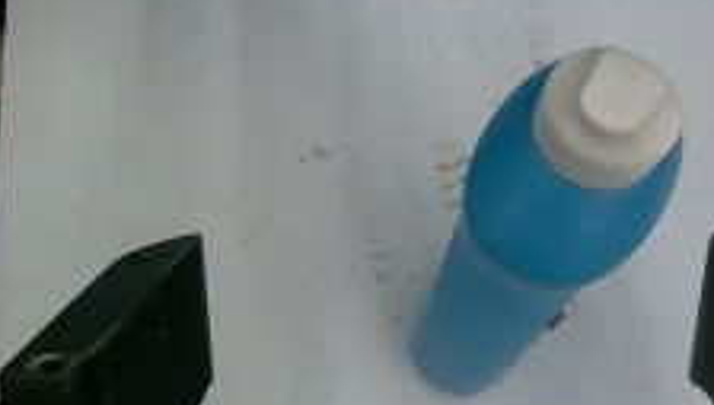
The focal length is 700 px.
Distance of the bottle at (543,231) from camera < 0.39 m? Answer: yep
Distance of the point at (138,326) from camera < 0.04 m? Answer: nope
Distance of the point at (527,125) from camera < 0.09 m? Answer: nope
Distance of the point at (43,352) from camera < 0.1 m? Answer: yep
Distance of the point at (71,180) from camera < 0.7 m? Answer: yep
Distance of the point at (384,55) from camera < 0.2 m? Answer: nope
